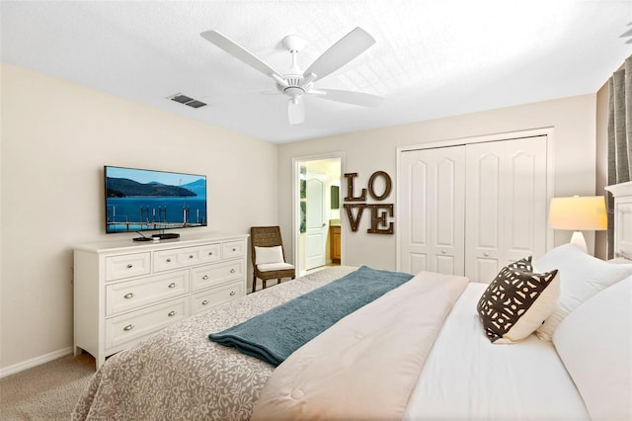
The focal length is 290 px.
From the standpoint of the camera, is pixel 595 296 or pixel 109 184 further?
pixel 109 184

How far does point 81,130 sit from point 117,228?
960 millimetres

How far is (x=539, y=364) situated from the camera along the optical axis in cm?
112

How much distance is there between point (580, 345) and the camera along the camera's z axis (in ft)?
3.34

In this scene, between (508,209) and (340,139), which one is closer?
(508,209)

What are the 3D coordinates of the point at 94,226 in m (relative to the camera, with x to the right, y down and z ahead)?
(-2.14, 0.16, 2.75)

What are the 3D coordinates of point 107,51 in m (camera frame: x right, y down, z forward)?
(-1.51, -1.14, 2.06)

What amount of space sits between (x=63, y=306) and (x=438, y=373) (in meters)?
3.11

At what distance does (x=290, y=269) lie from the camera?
4043 millimetres

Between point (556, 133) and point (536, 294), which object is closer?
point (536, 294)

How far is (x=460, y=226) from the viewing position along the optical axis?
346 cm

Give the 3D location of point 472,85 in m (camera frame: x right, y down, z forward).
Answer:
(1.44, -1.15, 2.62)

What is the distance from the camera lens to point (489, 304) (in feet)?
4.79

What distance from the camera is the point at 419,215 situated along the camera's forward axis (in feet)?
12.2

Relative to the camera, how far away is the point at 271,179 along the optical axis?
4863 mm

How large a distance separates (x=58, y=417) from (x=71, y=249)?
4.44 ft

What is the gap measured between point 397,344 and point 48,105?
3.25 meters

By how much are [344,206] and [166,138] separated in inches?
98.1

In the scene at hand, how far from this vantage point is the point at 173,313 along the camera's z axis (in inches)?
112

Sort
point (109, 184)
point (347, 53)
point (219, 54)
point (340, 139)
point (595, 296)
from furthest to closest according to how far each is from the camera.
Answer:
1. point (340, 139)
2. point (109, 184)
3. point (219, 54)
4. point (347, 53)
5. point (595, 296)

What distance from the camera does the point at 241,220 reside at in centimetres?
432

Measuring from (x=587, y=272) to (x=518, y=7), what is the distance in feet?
4.89

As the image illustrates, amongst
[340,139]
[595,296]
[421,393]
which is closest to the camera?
[421,393]
